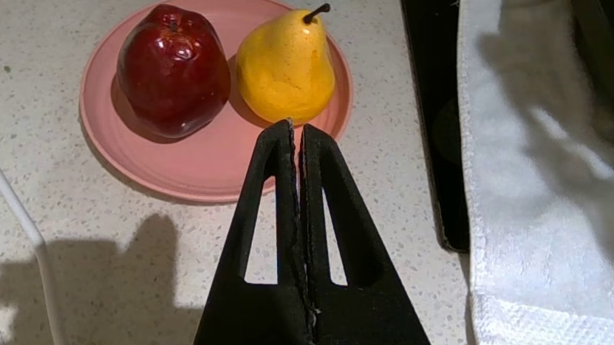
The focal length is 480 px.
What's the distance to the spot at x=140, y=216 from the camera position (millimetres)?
Approx. 311 millimetres
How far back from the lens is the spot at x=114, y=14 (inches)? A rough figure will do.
Approx. 16 inches
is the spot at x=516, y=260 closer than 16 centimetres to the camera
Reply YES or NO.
NO
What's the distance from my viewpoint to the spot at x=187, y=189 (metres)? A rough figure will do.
Approx. 0.32 metres
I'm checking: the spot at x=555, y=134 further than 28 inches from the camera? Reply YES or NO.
NO
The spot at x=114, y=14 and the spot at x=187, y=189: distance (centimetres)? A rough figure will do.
Approx. 20 centimetres
